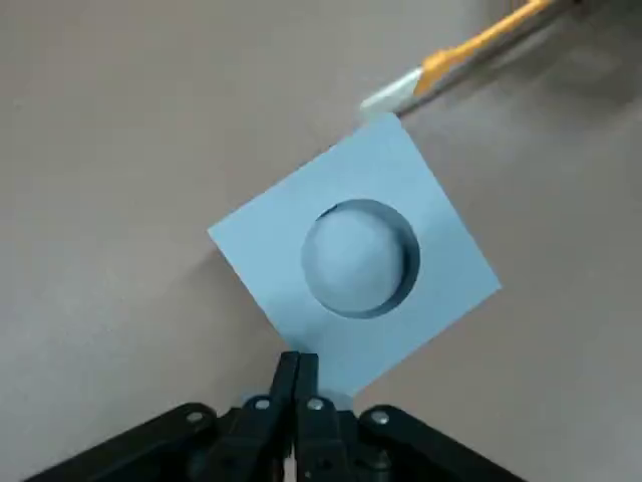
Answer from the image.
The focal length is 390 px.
camera range to pixel column 562, row 421 (cm):
26.2
pixel column 545, row 229 vs pixel column 273, row 430 nearer:
pixel column 273, row 430
pixel column 219, row 318 depth from viewpoint (cm):
23.7
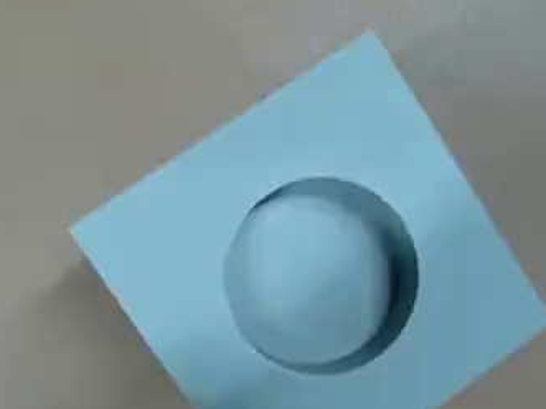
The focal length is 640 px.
camera range to pixel column 340, row 358 (cm):
17.1
pixel column 61, row 385 vs pixel column 187, row 393 nearer:
pixel column 187, row 393
pixel column 259, row 216 depth from viewpoint (cm):
17.0
